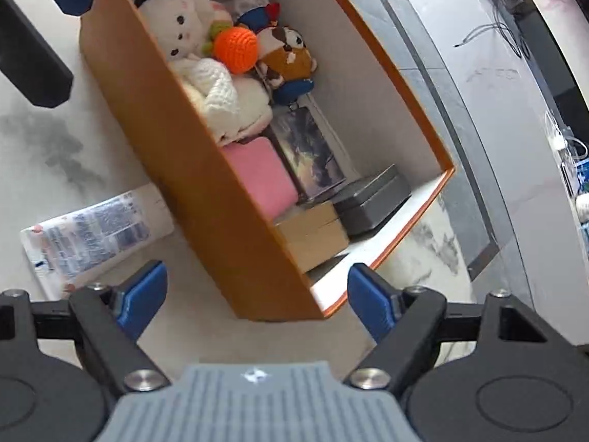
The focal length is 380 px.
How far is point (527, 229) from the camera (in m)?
1.341
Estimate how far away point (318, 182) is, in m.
0.385
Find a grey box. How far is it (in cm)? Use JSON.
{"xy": [373, 199], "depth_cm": 33.4}
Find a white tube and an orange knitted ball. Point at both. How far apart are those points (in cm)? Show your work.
White tube: at (95, 235), depth ≈ 26.6 cm
Orange knitted ball: at (235, 42), depth ≈ 32.0 cm
Difference in the image plane ≈ 19.1 cm
Depth difference = 32.0 - 26.6 = 5.4 cm
Total distance = √(difference in the image plane² + depth difference²) = √(19.1² + 5.4²) = 19.8 cm
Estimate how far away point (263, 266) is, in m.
0.245
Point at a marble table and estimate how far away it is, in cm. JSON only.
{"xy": [7, 139], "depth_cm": 26.8}
